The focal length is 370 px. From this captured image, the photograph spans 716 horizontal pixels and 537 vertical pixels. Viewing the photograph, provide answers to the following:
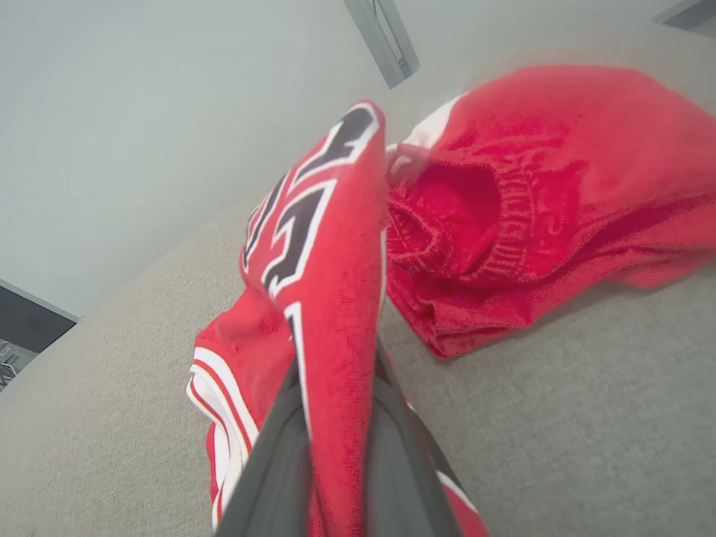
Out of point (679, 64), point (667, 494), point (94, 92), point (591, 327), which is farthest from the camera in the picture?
point (94, 92)

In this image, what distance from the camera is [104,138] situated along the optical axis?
0.607 meters

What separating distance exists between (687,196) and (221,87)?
62.9 centimetres

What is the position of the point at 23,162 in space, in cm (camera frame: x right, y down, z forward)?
(-59.6, -18.9, 59.9)

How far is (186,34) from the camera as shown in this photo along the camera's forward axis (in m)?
0.533

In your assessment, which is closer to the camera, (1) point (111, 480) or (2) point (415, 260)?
(2) point (415, 260)

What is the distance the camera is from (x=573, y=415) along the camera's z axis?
0.496 ft

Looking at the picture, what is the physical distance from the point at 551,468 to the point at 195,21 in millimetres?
667

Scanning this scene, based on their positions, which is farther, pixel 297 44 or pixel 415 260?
pixel 297 44

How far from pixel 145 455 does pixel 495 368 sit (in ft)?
0.830

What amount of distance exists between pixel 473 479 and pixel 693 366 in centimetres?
9.5

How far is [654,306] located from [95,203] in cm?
84.3

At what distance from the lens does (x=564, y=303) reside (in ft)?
0.585

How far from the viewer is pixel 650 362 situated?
0.488 ft

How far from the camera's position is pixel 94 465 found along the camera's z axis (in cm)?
28.5

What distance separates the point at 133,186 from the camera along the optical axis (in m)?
0.677

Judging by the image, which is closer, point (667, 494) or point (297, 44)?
point (667, 494)

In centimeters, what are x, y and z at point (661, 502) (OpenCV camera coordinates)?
(10.1, 7.8, 12.4)

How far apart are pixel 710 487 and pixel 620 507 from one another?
28 millimetres

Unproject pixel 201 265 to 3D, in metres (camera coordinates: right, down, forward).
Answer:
(-0.170, -0.003, 0.386)

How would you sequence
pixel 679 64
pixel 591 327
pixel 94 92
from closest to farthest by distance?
pixel 591 327, pixel 679 64, pixel 94 92

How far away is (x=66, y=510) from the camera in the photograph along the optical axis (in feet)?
0.900

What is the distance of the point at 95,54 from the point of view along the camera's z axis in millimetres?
523
